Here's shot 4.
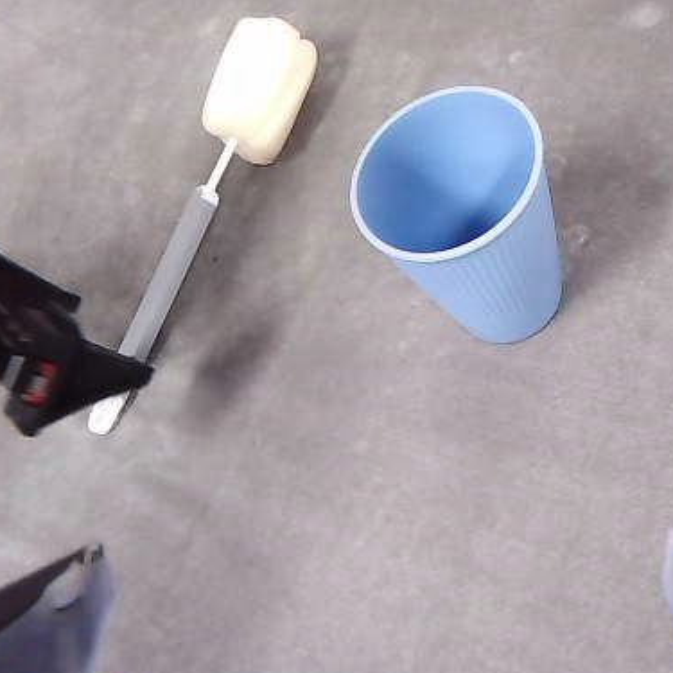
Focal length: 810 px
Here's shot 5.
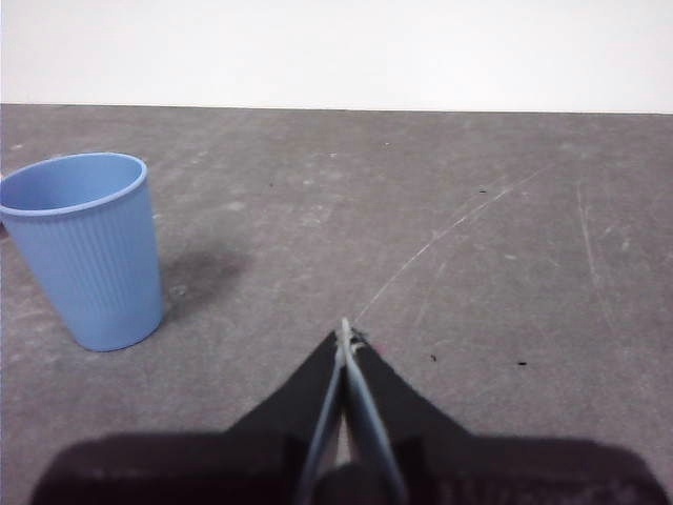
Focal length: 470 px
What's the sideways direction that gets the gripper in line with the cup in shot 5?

left

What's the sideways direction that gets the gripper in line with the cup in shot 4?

right

